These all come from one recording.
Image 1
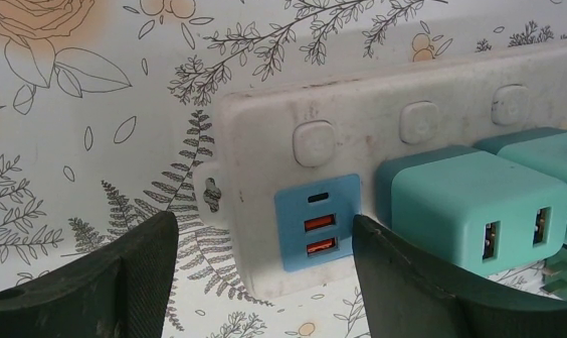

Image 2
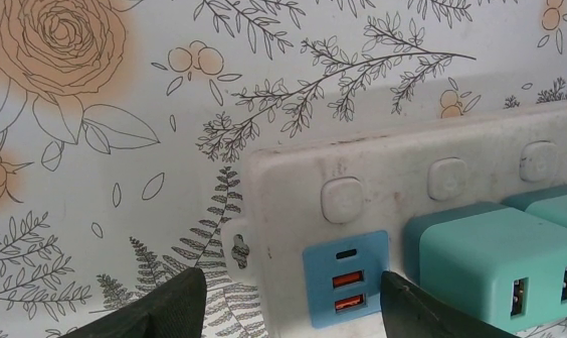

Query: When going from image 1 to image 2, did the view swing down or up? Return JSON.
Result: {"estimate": "up"}
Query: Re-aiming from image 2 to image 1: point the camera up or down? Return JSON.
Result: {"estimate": "down"}
